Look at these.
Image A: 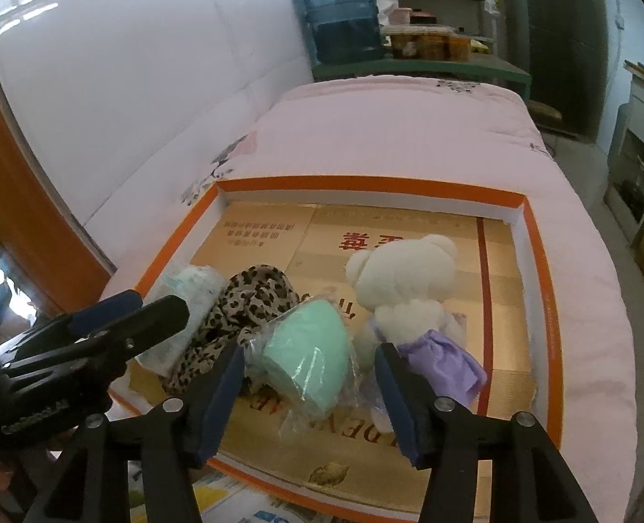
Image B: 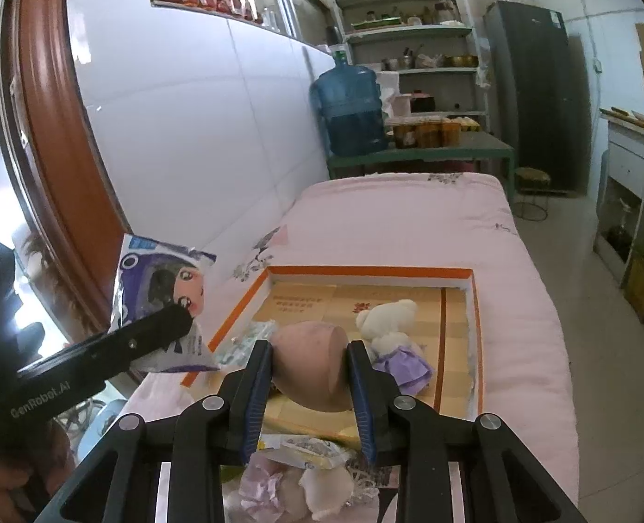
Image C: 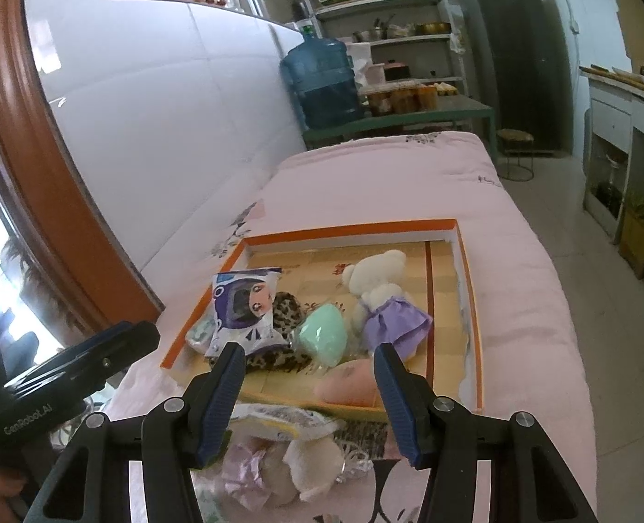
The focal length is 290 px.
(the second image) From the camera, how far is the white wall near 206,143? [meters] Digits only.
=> 0.485
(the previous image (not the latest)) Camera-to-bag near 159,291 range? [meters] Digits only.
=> 0.153
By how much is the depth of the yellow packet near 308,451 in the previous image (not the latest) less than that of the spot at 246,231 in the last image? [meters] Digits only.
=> 0.377
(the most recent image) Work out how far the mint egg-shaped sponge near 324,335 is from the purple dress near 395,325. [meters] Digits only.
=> 0.058
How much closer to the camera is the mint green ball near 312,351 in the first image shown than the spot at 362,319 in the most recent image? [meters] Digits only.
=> 0.127
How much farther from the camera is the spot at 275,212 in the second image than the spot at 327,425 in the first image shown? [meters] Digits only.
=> 0.605
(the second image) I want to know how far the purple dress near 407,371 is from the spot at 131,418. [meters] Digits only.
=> 0.219
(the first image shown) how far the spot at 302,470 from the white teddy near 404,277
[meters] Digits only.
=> 0.119
